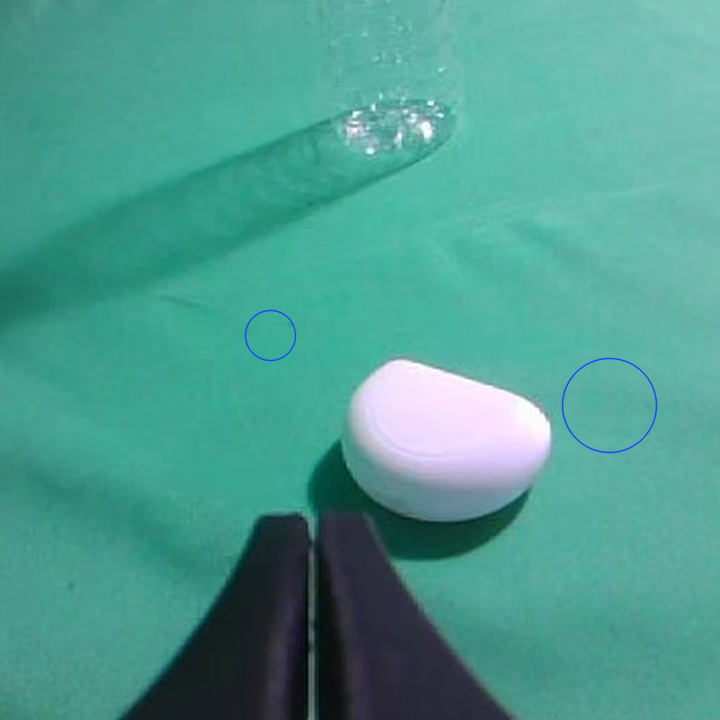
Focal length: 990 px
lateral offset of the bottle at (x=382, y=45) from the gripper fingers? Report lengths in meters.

Right by 0.030 metres.

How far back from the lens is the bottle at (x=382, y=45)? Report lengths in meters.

Around 0.405 metres.

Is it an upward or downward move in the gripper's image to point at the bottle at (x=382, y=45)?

Up.

